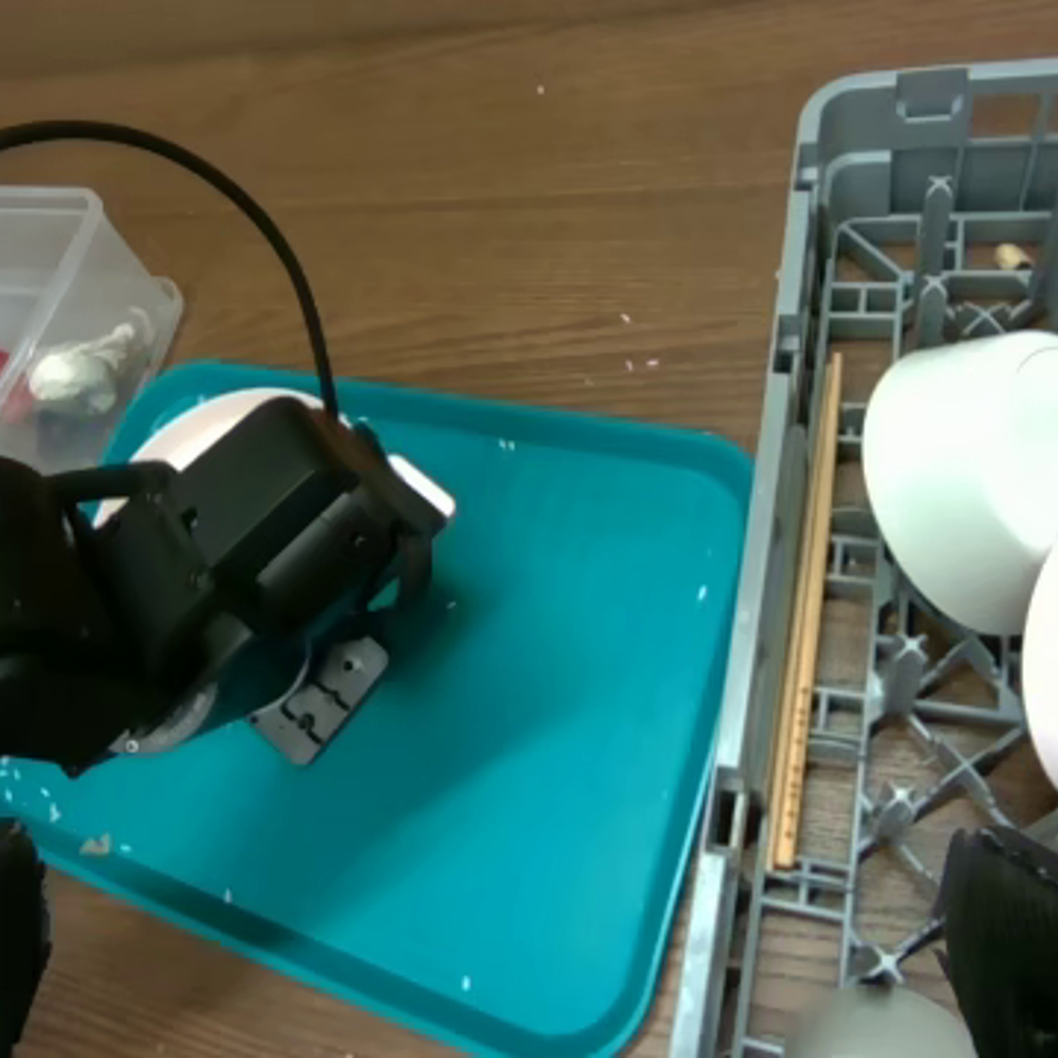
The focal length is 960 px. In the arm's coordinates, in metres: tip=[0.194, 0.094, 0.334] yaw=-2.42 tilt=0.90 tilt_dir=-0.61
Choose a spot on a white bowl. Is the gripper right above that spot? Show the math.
White bowl: at (1009, 439)
Spot straight below the gripper: (714, 938)
Offset right in the image ≈ 0.115 m
Offset up in the image ≈ 0.157 m
Image right, in the arm's axes = (cos(yaw), sin(yaw)) = (cos(-2.42), sin(-2.42)) = (-0.751, -0.661)
Image up, in the arm's axes = (-sin(yaw), cos(yaw)) = (0.661, -0.751)
Move = offset right * image right + offset up * image up = 0.115 * (-0.751, -0.661) + 0.157 * (0.661, -0.751) = (0.017, -0.194) m
Goal = tip + move = (0.194, 0.094) + (0.017, -0.194) = (0.211, -0.100) m
Length of the move = sqrt(0.017^2 + (-0.194)^2) = 0.195 m
Lined up (within 0.02 m)? 0.195 >= 0.02, so no
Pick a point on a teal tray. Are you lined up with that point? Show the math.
Teal tray: at (439, 871)
Spot straight below the gripper: (714, 938)
Offset right in the image ≈ -0.130 m
Offset up in the image ≈ 0.031 m
Image right, in the arm's axes = (cos(yaw), sin(yaw)) = (cos(-2.42), sin(-2.42)) = (-0.751, -0.661)
Image up, in the arm's axes = (-sin(yaw), cos(yaw)) = (0.661, -0.751)
Move = offset right * image right + offset up * image up = -0.130 * (-0.751, -0.661) + 0.031 * (0.661, -0.751) = (0.118, 0.063) m
Goal = tip + move = (0.194, 0.094) + (0.118, 0.063) = (0.312, 0.157) m
Length of the move = sqrt(0.118^2 + 0.063^2) = 0.134 m
Lined up (within 0.02 m)? 0.134 >= 0.02, so no
